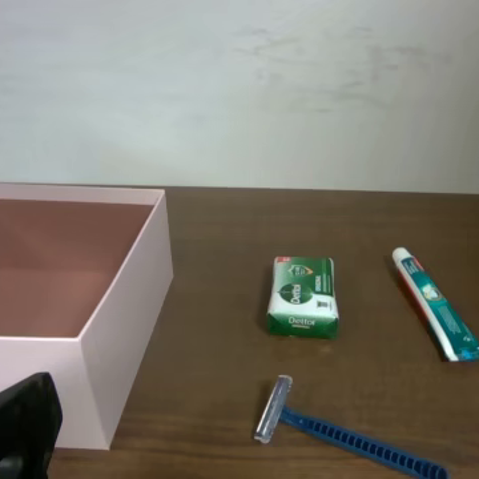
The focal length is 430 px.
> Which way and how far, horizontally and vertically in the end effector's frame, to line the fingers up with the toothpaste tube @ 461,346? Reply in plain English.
The in-plane displacement from the gripper axis to the toothpaste tube @ 461,346 amounts to 15.1 cm to the right and 14.6 cm down.
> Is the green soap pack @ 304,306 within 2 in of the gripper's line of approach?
no
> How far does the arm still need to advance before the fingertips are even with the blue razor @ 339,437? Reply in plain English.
Measured along the approach axis, the fingertips are short of the blue razor @ 339,437 by 12.2 cm.
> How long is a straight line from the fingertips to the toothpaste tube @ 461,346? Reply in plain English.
Straight-line range from the fingertips to the toothpaste tube @ 461,346: 29.0 cm.
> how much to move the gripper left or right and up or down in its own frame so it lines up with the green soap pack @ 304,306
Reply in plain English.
The sideways and vertical offset from the gripper's axis to the green soap pack @ 304,306 is 2.9 cm to the right and 12.4 cm down.
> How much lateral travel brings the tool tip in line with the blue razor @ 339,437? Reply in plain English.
The left/right gap between the gripper fingers and the blue razor @ 339,437 measures 4.5 cm to the right.
